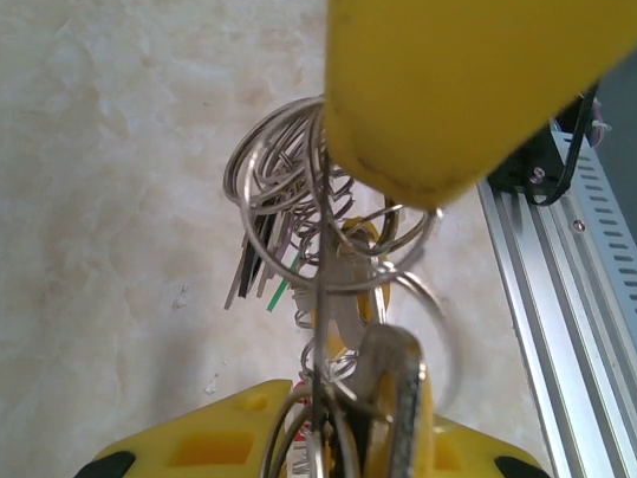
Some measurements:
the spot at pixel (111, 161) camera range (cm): 29.7
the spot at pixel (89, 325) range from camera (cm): 24.6
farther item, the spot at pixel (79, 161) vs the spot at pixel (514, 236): spot at pixel (514, 236)
